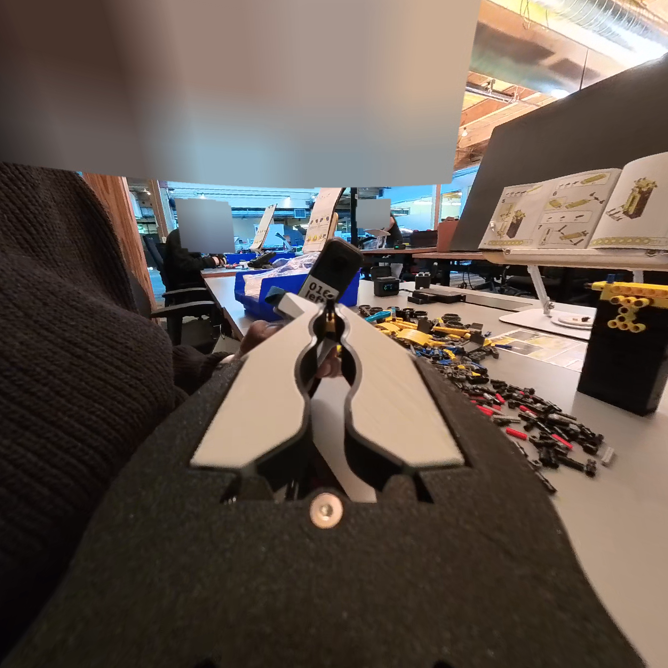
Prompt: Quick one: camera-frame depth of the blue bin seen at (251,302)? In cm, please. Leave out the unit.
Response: 67.4

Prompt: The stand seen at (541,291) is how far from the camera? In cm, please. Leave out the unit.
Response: 57.3

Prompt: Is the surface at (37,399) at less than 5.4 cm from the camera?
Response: no

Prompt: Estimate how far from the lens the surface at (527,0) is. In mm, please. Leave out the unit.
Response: 2443

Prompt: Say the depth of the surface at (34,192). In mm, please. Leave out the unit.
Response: 154

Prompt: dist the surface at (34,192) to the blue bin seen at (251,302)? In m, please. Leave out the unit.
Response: 0.521

